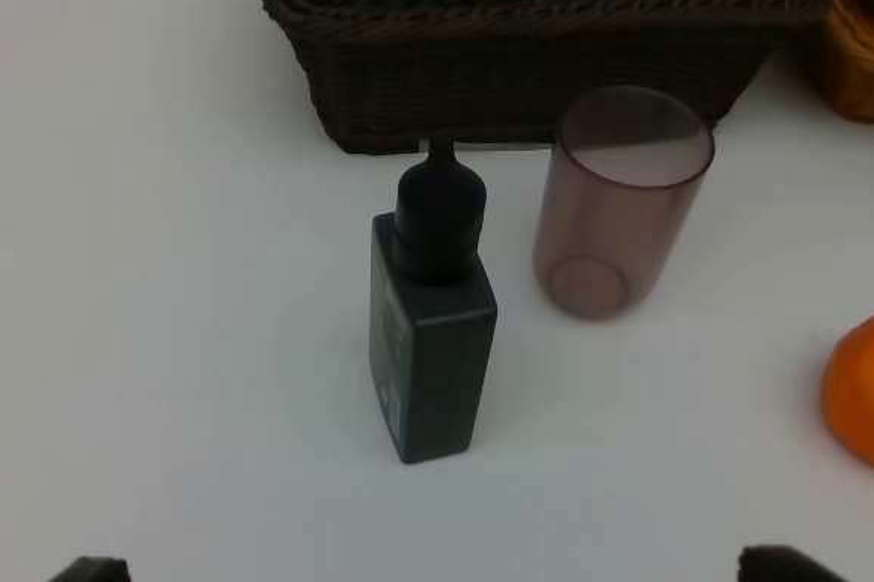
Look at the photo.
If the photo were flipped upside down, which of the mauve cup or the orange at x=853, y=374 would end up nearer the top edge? the orange
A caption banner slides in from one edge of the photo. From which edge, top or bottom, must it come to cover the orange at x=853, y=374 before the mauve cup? bottom
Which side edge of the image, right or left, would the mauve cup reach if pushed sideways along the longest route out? left
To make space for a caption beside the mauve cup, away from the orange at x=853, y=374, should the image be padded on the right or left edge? left
